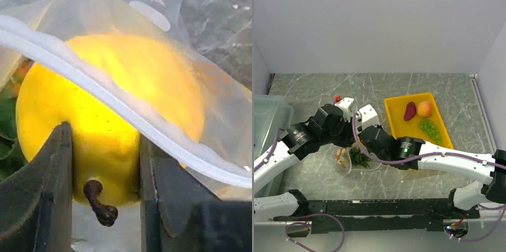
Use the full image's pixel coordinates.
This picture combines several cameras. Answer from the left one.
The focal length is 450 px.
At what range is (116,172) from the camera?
137 mm

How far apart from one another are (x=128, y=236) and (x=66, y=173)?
0.855 ft

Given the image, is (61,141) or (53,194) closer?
(53,194)

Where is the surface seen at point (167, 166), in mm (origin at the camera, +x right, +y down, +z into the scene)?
(10, 9, 107)

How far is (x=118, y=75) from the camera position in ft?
0.51

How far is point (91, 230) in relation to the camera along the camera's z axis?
0.36m

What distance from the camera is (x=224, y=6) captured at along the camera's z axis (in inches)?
15.46

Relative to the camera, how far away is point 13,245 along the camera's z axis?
66mm

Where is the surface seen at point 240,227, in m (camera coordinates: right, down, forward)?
(0.009, 0.008, 0.037)

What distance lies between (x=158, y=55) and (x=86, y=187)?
0.07 metres

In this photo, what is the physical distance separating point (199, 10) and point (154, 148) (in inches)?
11.59

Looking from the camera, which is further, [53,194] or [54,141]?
[54,141]

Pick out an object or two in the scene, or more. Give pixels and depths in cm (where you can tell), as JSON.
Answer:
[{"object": "yellow fruit", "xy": [107, 137], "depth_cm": 13.9}, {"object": "bag", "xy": [213, 116]}]

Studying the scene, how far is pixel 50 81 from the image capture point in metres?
0.15

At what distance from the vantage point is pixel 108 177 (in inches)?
5.36

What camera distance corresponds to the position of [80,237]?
0.36m

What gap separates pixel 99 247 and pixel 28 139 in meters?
0.22
